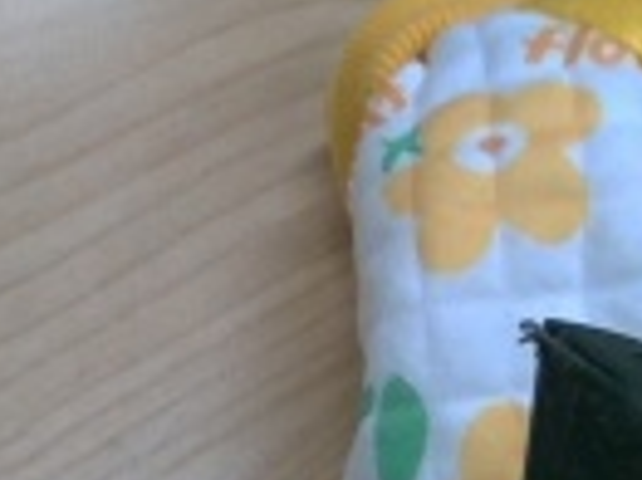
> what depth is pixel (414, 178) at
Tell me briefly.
Somewhere near 6.2 inches.
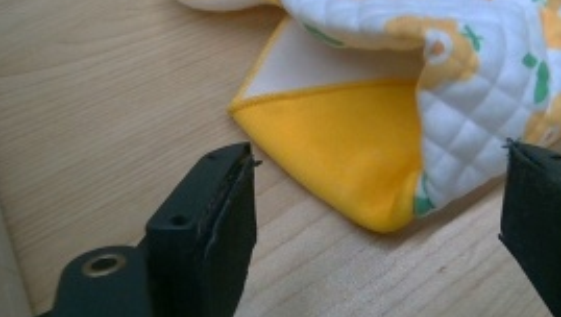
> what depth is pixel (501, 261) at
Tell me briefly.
Somewhere near 5.3 inches.
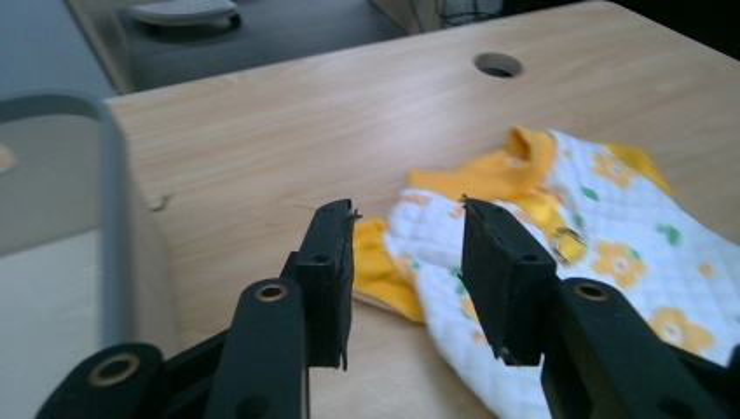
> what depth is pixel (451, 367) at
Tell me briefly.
Somewhere near 7.4 inches.
